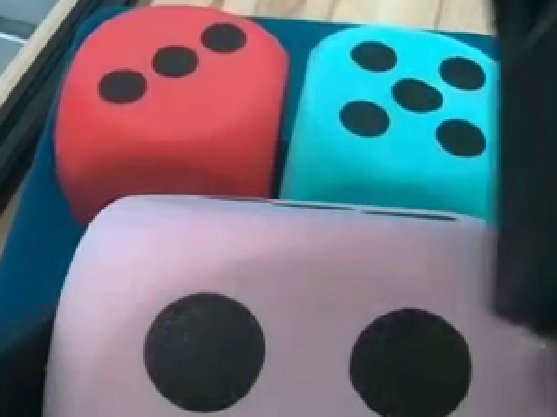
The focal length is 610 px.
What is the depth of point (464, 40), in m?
0.253
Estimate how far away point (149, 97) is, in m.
0.206
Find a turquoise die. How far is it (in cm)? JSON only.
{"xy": [393, 123], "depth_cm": 20.4}
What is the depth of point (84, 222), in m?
0.234
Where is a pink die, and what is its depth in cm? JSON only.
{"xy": [298, 395], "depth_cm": 8.2}
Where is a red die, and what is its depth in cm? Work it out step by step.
Position in the image: (170, 103)
Opposite edges: (56, 122), (283, 91)
Size in pixels = √((283 - 56)² + (122 - 91)²) = 229 px
Real size ≈ 8.0 cm
Distance from the camera = focal length × real size / size in pixels = 610 × 8.0 / 229 = 21.3 cm
